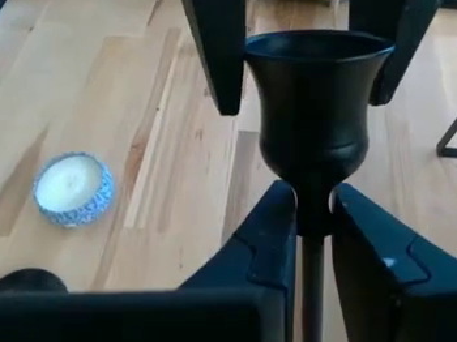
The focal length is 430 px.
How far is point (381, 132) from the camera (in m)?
0.448
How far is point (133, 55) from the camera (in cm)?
49.3
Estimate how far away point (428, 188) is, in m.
0.414
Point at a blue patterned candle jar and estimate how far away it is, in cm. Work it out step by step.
Location: (73, 184)
Edge pixels: (48, 164), (100, 216)
Span in the image = sqrt((100 - 48)**2 + (216 - 164)**2) = 74 px
Actual span ~ 6.7 cm
Depth = focal length * actual span / span in the image = 430 * 6.7 / 74 = 38.9 cm
